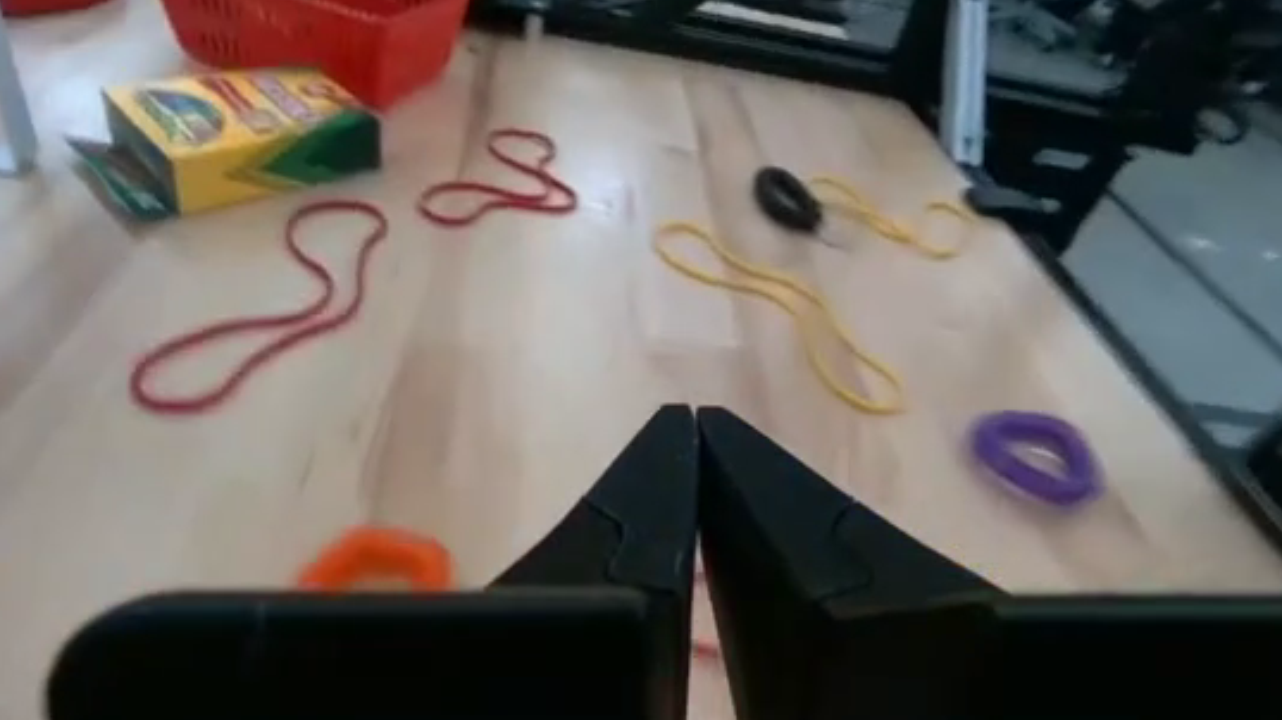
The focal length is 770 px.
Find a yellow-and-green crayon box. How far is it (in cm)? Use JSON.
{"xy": [237, 137], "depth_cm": 32.9}
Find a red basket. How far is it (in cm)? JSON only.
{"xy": [370, 29], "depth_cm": 39.2}
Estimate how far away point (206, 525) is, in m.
0.214
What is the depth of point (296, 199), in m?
0.349
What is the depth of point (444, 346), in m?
0.292
